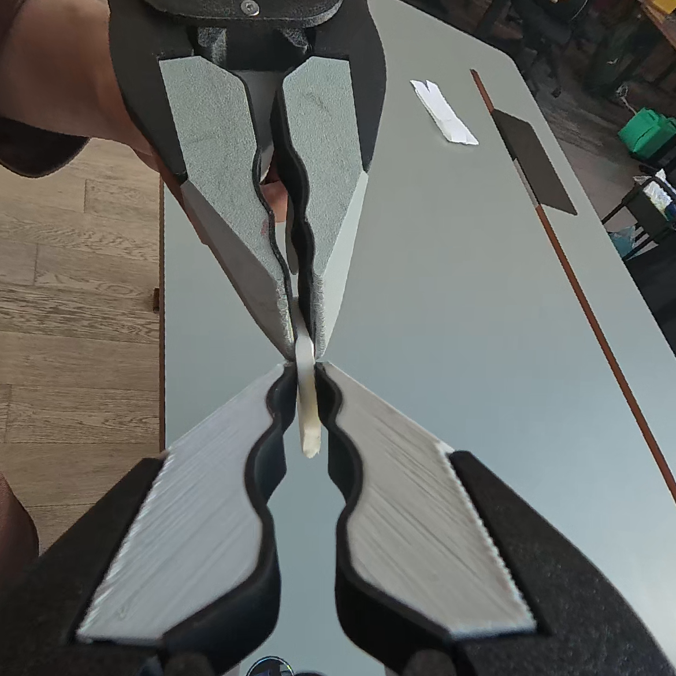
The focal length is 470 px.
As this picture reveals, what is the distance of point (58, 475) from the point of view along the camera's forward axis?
1086 millimetres

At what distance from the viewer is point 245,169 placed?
0.511 feet

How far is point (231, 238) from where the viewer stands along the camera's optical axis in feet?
0.490

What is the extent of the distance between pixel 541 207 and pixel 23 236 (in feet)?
4.733

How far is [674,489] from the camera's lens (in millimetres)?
565

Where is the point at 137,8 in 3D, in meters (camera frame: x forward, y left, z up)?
(0.164, 0.065, 0.102)

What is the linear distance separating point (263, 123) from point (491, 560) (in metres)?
0.178

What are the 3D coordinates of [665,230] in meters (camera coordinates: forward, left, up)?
(1.956, -1.233, 0.379)

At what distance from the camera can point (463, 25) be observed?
4.351 m

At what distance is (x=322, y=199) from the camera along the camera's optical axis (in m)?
0.159

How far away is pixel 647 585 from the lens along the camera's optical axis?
0.452 metres

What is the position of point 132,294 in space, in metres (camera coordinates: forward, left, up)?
(1.497, 0.672, 0.125)

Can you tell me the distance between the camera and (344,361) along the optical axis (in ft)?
1.457

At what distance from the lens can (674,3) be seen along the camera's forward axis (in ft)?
16.582
